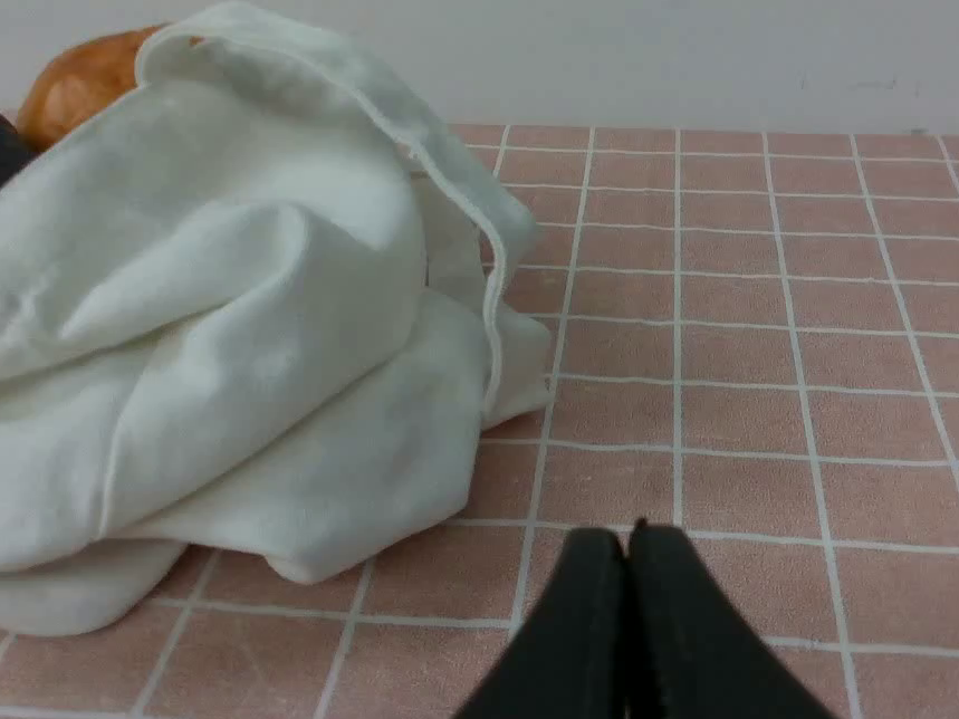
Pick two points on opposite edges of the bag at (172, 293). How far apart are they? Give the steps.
Real size ≈ 13.3 cm
Endpoints: (126, 83), (228, 548)
Apparent size = √((228 − 126)² + (548 − 83)²) = 476 px
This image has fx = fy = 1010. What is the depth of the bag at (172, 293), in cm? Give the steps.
Distance from the camera = focal length × real size / apparent size = 1010 × 13.3 / 476 = 28.2 cm
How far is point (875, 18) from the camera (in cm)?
54.2
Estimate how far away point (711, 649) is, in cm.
8.7
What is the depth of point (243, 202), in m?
0.298
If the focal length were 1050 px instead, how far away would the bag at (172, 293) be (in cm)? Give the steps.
Distance from the camera = focal length × real size / apparent size = 1050 × 13.3 / 476 = 29.3 cm
